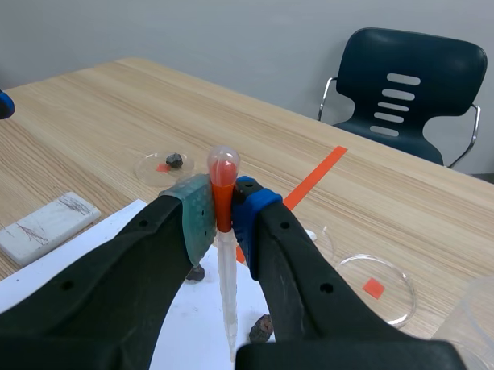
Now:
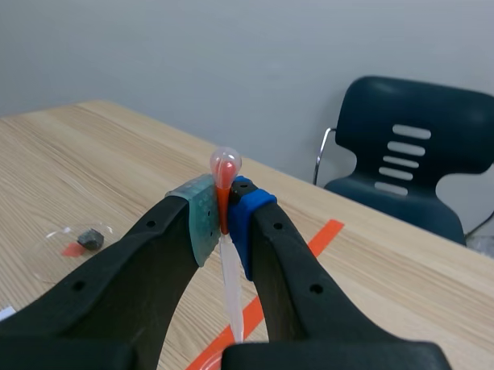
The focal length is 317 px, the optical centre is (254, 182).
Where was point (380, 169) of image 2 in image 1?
[375, 114]
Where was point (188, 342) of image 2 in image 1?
hidden
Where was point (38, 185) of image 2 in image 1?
[117, 127]
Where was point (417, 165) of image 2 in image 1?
[407, 109]
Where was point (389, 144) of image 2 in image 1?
[383, 91]
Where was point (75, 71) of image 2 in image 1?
[100, 29]
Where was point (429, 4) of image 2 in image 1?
out of view
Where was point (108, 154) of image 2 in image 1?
[159, 103]
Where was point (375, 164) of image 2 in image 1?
[370, 110]
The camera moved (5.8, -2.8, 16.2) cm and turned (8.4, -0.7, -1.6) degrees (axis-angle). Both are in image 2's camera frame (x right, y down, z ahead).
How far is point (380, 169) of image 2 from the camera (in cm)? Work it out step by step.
Same point in image 1: (375, 114)
Lens distortion: small
Corrected for the turn = (375, 114) rotated by (-8.4, 0.7, 1.6) degrees = (378, 165)
Shift in y = 165 - 169 = -4 px, too small to triangulate
Depth by eye ≈ 104.9 cm
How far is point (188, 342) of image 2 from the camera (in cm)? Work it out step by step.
Same point in image 1: hidden, so can't triangulate
Depth by eye ≈ 26.7 cm
